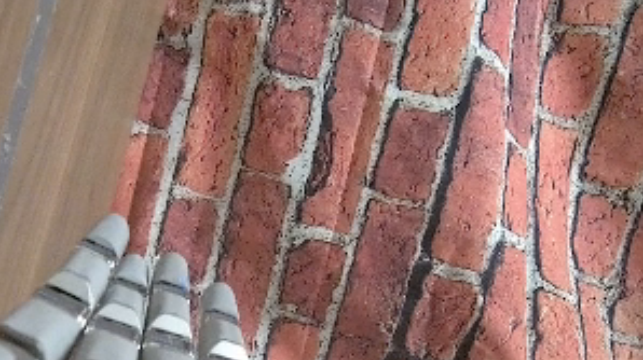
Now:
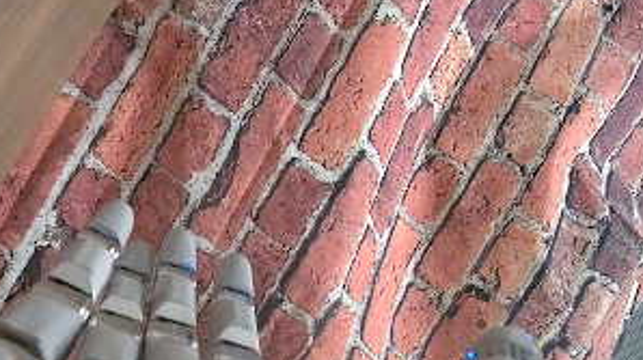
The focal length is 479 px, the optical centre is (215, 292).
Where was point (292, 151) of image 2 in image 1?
[392, 94]
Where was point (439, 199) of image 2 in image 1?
[586, 80]
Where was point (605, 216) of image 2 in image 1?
out of view
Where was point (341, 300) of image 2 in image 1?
[505, 240]
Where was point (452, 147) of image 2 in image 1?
[584, 13]
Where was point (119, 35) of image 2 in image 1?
[170, 53]
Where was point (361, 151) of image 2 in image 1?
[476, 60]
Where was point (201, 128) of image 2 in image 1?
[282, 110]
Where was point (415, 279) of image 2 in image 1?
[584, 185]
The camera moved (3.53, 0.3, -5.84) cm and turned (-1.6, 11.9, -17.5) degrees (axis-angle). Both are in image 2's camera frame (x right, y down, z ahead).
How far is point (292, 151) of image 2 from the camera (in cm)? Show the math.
Match in image 1: (392, 94)
Lens distortion: small, but non-square pixels can throw off triangulation
Estimated depth ≈ 57.5 cm
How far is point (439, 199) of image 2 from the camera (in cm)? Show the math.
Match in image 1: (586, 80)
Lens distortion: small, but non-square pixels can throw off triangulation
Estimated depth ≈ 68.6 cm
